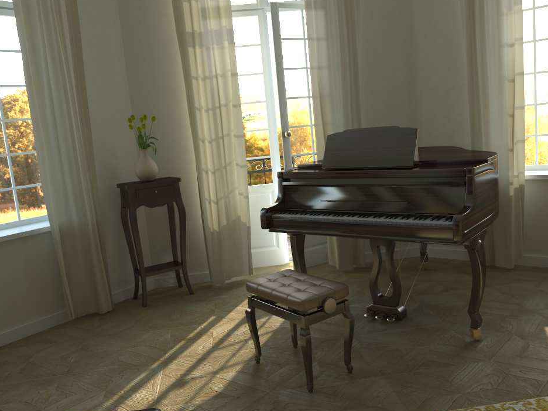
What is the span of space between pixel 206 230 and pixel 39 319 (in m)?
1.68

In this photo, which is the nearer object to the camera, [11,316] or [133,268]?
[11,316]

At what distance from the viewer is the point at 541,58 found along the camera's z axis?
15.8 feet

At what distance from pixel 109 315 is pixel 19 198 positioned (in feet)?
4.22

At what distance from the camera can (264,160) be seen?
18.2 feet

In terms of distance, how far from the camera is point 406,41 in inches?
205

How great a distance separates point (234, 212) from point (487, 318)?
98.3 inches

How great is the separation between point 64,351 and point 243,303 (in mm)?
1493

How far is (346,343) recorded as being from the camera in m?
3.11

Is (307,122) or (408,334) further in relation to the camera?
(307,122)

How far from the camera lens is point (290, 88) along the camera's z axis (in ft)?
17.1

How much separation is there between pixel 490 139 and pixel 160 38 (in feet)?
10.6

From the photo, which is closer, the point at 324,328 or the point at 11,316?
the point at 324,328

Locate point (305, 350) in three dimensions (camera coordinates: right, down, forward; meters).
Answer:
(0.18, 0.81, 2.89)

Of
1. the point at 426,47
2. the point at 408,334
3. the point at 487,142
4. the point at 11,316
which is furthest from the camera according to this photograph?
the point at 426,47

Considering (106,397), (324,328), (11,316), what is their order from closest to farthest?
1. (106,397)
2. (324,328)
3. (11,316)

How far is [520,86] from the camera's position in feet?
14.8

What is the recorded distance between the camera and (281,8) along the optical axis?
5.09 m

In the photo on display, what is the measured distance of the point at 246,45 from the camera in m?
5.34

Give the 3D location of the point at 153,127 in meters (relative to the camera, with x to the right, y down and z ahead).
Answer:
(-1.18, -0.76, 5.05)

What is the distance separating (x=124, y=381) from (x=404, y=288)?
2485 millimetres

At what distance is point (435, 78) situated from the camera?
16.8 ft

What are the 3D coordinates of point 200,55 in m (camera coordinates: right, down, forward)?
(-0.68, -1.39, 4.81)
